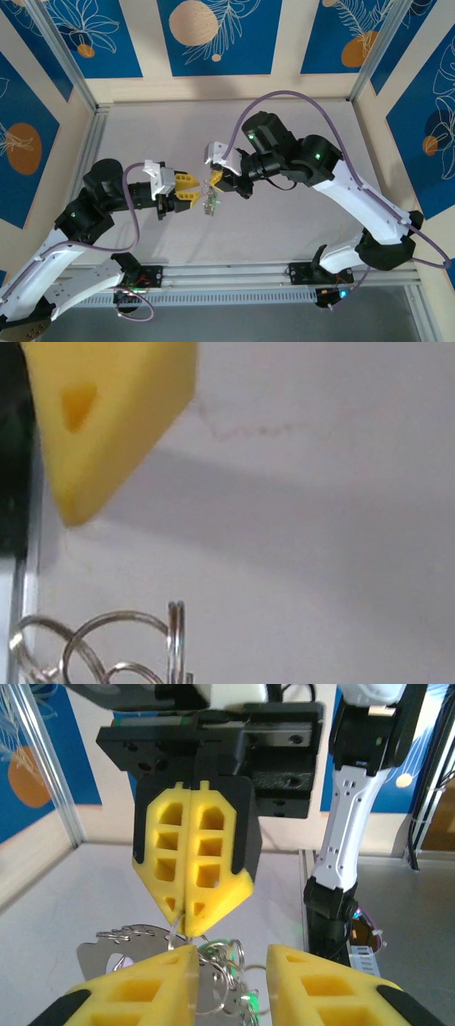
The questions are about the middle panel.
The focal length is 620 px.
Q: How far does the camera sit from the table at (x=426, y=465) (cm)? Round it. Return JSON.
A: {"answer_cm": 55}
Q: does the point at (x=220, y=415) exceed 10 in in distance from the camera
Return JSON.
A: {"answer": true}
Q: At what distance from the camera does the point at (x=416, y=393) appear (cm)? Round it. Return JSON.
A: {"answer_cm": 58}
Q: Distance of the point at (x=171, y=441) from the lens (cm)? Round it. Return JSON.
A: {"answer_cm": 54}
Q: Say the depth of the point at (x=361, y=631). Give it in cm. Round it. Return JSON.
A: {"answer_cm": 48}
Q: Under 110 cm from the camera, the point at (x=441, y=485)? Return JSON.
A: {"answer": true}
